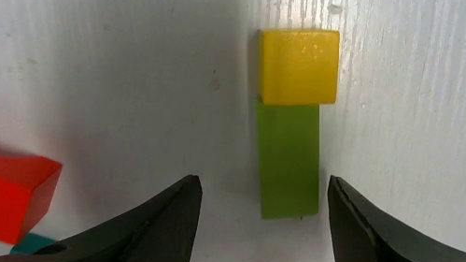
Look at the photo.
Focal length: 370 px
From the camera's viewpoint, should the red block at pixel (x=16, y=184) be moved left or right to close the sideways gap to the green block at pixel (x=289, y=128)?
right
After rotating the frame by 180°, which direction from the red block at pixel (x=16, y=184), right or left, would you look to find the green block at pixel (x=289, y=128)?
left
